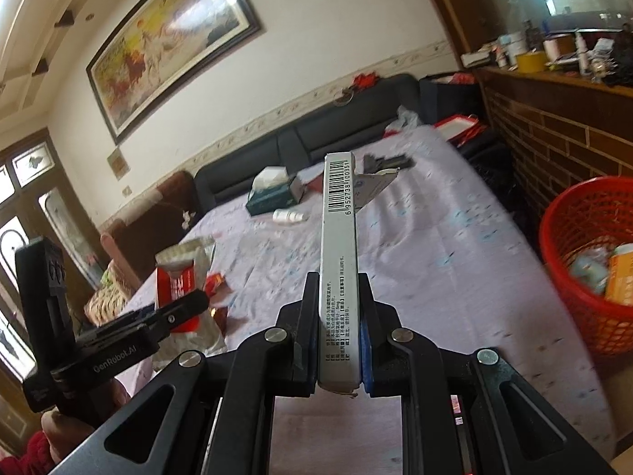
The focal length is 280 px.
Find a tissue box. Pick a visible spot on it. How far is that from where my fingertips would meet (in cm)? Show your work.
Where the fingertips would meet: pixel (335, 285), depth ~ 12.9 cm
Tissue box: pixel (281, 196), depth ~ 67.9 cm
Ahead = object depth - fingertip depth = 67.9 - 12.9 = 55.0 cm
Right of the fingertips ~ -12.7 cm
Down from the fingertips ~ -6.6 cm
Straight-line distance = sqrt(ahead**2 + right**2 + down**2) = sqrt(55.0**2 + (-12.7)**2 + (-6.6)**2) = 56.8 cm
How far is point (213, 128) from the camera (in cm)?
202.1
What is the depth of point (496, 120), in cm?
105.7
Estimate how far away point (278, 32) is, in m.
1.632
